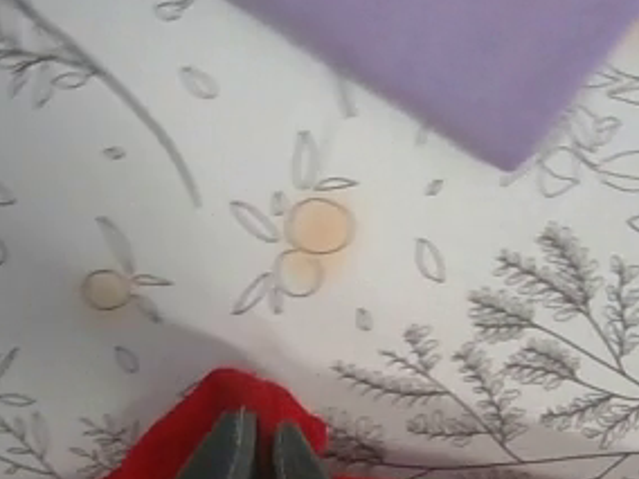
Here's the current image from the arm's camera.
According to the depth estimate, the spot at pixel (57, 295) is 162 millimetres from the camera.
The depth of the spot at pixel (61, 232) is 160 millimetres.
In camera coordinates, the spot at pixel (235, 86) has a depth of 161 millimetres.
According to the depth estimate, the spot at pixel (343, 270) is 175 millimetres from the camera.
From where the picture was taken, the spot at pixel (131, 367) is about 169 millimetres away.
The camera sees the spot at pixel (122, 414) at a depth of 171 millimetres.
